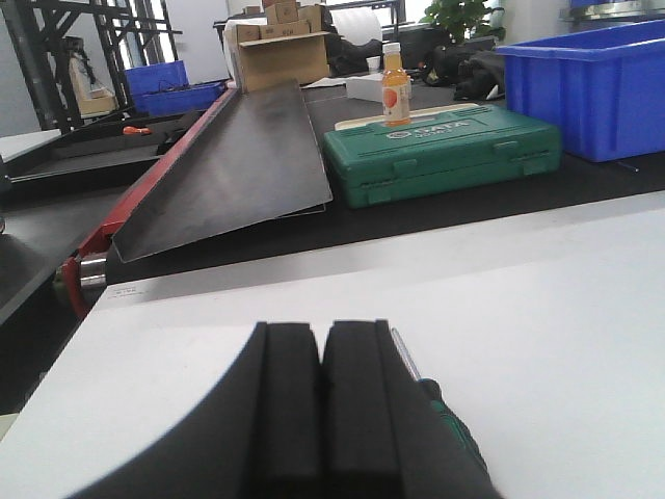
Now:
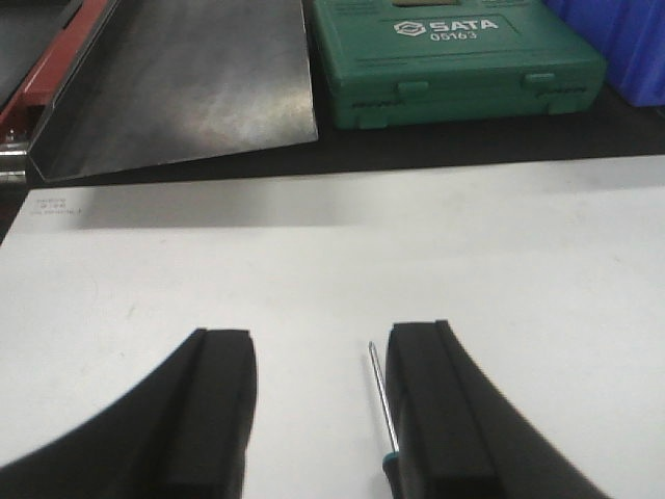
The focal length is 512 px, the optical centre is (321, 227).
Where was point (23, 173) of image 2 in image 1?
[102, 275]
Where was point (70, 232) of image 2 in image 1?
[140, 304]
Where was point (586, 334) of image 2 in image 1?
[582, 306]
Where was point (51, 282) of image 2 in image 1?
[126, 333]
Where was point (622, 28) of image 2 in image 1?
[568, 107]
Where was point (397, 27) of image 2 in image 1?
[389, 135]
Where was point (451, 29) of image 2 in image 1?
[431, 130]
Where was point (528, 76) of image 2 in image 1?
[496, 145]
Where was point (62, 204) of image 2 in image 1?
[133, 289]
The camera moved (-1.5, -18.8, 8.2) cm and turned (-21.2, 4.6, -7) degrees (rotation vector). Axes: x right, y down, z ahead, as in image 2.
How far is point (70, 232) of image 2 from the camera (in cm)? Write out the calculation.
Same point in image 1: (140, 304)
Lens distortion: small
Corrected for the turn = (140, 304) rotated by (21.2, -4.6, 7) degrees = (91, 85)
Shift in y = 85 − 232 = -147 px
Pixels from centre = 85 − 227 = -142 px
Depth = (focal length × move down − pixels from centre × move ahead) ÷ shift = (512 × (-18.8) − (-142) × 8.2) ÷ (-147) = (-9625.6 − (-1164.4)) ÷ (-147) = -8461.2 ÷ (-147) = 57.6 cm
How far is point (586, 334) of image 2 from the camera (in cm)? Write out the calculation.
Same point in image 1: (582, 306)
Lens distortion: small
Corrected for the turn = (582, 306) rotated by (21.2, -4.6, 7) degrees = (533, 143)
Shift in y = 143 − 334 = -191 px
Pixels from centre = 143 − 227 = -84 px
Depth = (focal length × move down − pixels from centre × move ahead) ÷ shift = (512 × (-18.8) − (-84) × 8.2) ÷ (-191) = (-9625.6 − (-688.8)) ÷ (-191) = -8936.8 ÷ (-191) = 46.8 cm
